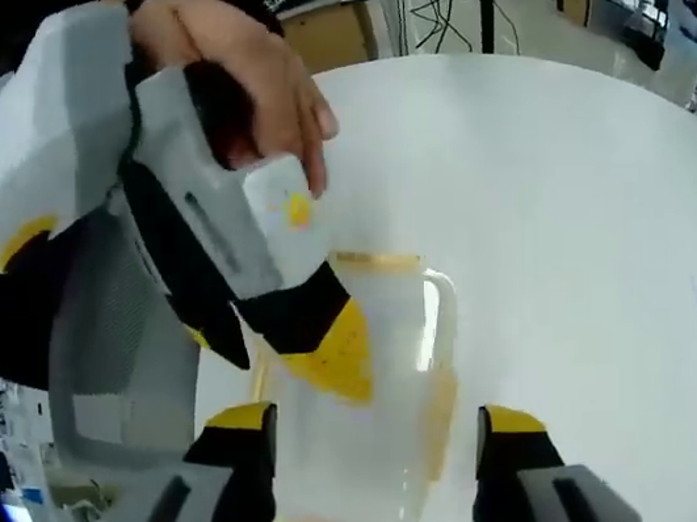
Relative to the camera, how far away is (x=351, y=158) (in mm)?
310

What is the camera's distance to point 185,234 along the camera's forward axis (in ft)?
0.356

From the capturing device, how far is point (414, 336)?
20.8 cm

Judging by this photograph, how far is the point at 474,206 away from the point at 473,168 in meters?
0.051

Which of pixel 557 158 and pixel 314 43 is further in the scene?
pixel 314 43

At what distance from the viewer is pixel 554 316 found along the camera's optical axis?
177mm

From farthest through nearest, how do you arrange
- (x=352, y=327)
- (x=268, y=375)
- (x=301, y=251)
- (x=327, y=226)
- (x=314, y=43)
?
(x=314, y=43)
(x=327, y=226)
(x=268, y=375)
(x=352, y=327)
(x=301, y=251)

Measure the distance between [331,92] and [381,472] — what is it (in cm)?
50.7

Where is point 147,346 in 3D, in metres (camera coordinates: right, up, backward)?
(-0.251, -0.100, -0.263)

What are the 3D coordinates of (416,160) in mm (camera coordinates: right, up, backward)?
(72, 110, -280)

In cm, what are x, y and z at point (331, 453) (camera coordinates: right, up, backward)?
(-1.7, -15.6, -18.5)

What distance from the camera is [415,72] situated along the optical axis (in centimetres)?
36.9

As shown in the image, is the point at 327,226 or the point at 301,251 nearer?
the point at 301,251

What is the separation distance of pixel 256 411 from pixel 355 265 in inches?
6.81

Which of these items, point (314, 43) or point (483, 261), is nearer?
point (483, 261)

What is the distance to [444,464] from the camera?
6.20 inches

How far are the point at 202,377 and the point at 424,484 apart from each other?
24.0cm

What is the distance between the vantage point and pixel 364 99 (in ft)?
1.193

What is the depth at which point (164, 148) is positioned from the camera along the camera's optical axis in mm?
50

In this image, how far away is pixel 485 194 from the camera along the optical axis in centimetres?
24.1

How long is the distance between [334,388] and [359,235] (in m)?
0.184

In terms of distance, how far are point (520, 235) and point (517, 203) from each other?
3.6 cm

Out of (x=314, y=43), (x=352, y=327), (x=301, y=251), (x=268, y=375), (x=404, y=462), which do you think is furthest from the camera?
(x=314, y=43)
